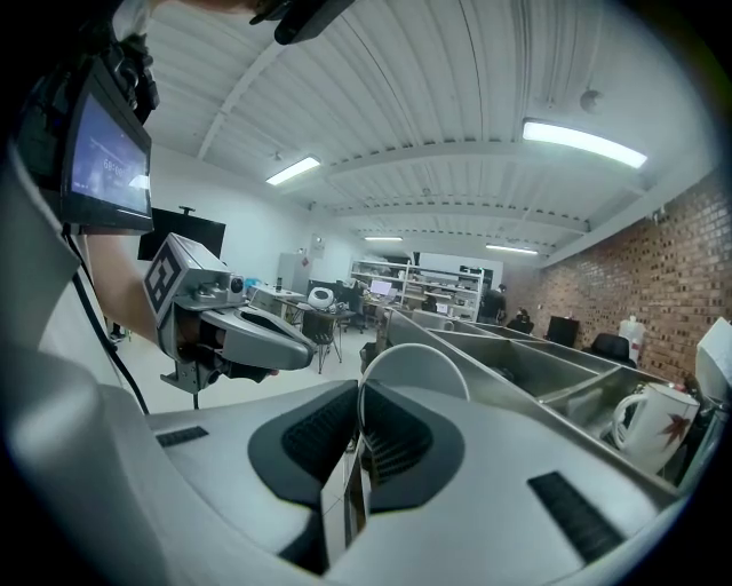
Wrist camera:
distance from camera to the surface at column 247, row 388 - 1.29m
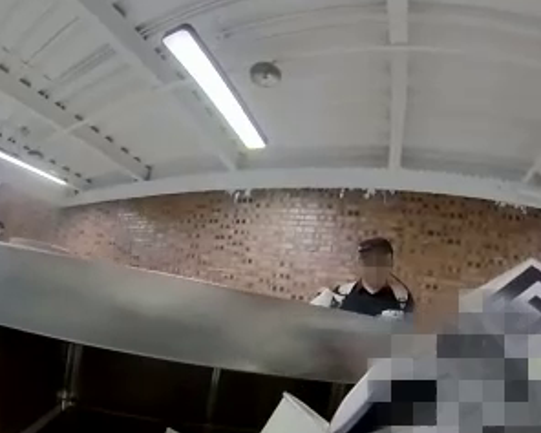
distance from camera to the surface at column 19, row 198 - 3.26m
